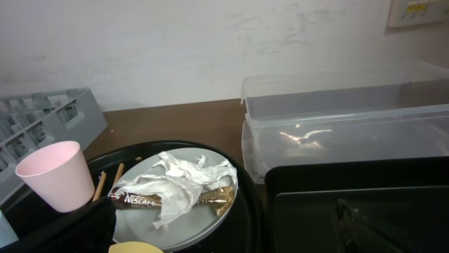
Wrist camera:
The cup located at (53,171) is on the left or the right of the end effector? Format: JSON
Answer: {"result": "left"}
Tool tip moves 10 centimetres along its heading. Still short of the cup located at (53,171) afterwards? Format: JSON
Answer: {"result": true}
